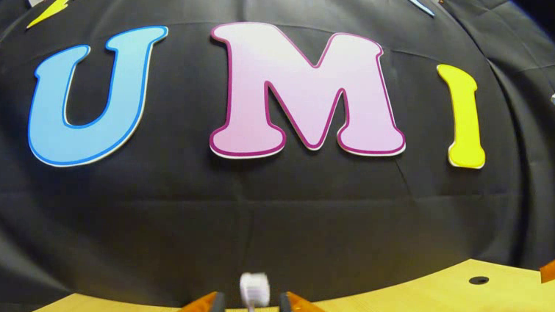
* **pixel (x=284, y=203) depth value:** 37 cm.
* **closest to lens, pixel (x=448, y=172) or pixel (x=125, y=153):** Pixel (x=125, y=153).
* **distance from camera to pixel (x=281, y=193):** 37 cm.
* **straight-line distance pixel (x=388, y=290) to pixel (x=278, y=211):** 33 cm.
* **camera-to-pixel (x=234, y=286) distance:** 36 cm.
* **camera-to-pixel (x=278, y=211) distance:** 37 cm.
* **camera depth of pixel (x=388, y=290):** 39 cm.
